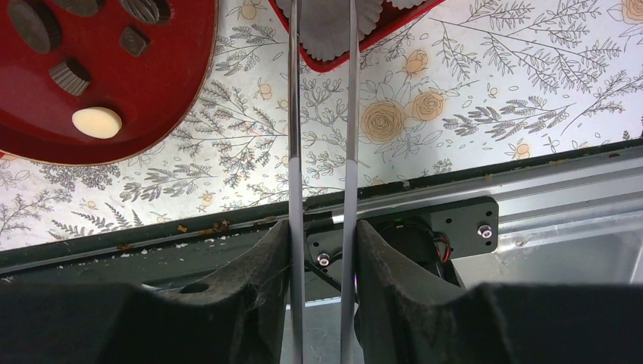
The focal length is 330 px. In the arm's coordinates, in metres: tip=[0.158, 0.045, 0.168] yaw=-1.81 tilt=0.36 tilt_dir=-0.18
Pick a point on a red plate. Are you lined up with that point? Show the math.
Red plate: at (145, 86)
Where the gripper would land: (329, 115)
Gap right in the picture ≈ -0.158 m
Gap up in the picture ≈ 0.027 m
Picture right, in the arm's axes = (cos(yaw), sin(yaw)) = (cos(-1.81), sin(-1.81)) = (-0.237, -0.972)
Picture up, in the arm's axes = (-sin(yaw), cos(yaw)) = (0.972, -0.237)
Move = gap right × picture right + gap up × picture up = -0.158 × (-0.237, -0.972) + 0.027 × (0.972, -0.237) = (0.064, 0.147) m
New position = tip + move = (0.158, 0.045) + (0.064, 0.147) = (0.222, 0.192) m
Distance to move = √(0.064² + 0.147²) = 0.160 m
Lined up (within 0.02 m)? 0.160 ≥ 0.02, so no
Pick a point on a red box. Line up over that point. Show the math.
Red box: at (396, 17)
Where the gripper would land: (329, 115)
Gap right in the picture ≈ 0.049 m
Gap up in the picture ≈ 0.080 m
Picture right, in the arm's axes = (cos(yaw), sin(yaw)) = (cos(-1.81), sin(-1.81)) = (-0.237, -0.972)
Picture up, in the arm's axes = (-sin(yaw), cos(yaw)) = (0.972, -0.237)
Move = gap right × picture right + gap up × picture up = 0.049 × (-0.237, -0.972) + 0.080 × (0.972, -0.237) = (0.066, -0.067) m
New position = tip + move = (0.158, 0.045) + (0.066, -0.067) = (0.224, -0.022) m
Distance to move = √(0.066² + (-0.067)²) = 0.094 m
Already lined up (within 0.02 m)? 0.094 ≥ 0.02, so no
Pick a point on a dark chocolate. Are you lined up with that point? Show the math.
Dark chocolate: at (133, 41)
Where the gripper would land: (329, 115)
Gap right in the picture ≈ -0.154 m
Gap up in the picture ≈ 0.064 m
Picture right, in the arm's axes = (cos(yaw), sin(yaw)) = (cos(-1.81), sin(-1.81)) = (-0.237, -0.972)
Picture up, in the arm's axes = (-sin(yaw), cos(yaw)) = (0.972, -0.237)
Move = gap right × picture right + gap up × picture up = -0.154 × (-0.237, -0.972) + 0.064 × (0.972, -0.237) = (0.099, 0.135) m
New position = tip + move = (0.158, 0.045) + (0.099, 0.135) = (0.257, 0.180) m
Distance to move = √(0.099² + 0.135²) = 0.167 m
Lined up (within 0.02 m)? 0.167 ≥ 0.02, so no
